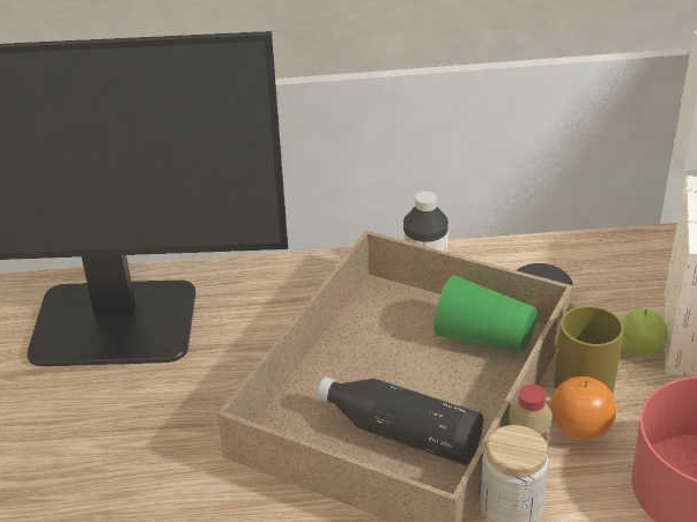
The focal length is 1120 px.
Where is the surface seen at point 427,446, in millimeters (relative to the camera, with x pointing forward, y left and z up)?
(1316, -92, -217)

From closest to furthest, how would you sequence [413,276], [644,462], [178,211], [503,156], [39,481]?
[644,462], [39,481], [178,211], [413,276], [503,156]

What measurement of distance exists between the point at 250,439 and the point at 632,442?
0.457 m

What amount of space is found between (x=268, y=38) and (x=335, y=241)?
0.630 meters

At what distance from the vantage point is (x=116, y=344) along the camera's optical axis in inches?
59.33

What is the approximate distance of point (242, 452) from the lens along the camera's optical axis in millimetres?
1329

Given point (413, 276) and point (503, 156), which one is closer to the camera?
point (413, 276)

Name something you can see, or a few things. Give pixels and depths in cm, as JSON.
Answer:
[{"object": "mug", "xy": [586, 355], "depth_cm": 135.9}, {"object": "monitor", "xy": [83, 170], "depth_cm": 139.5}, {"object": "jar", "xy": [513, 478], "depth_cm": 120.1}, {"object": "cup", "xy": [483, 317], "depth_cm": 144.3}]

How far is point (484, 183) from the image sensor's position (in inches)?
72.07

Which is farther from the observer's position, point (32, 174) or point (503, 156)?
point (503, 156)

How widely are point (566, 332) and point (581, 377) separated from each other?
7.9 cm

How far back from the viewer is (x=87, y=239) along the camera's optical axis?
4.791 ft

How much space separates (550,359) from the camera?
1470 mm

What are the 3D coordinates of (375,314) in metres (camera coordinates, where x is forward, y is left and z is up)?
(1.553, -0.037, -0.074)

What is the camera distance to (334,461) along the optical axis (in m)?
1.256

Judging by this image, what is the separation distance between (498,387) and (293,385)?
26.3 centimetres

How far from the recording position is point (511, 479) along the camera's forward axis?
120.1cm

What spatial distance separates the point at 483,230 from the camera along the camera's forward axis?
6.197 ft
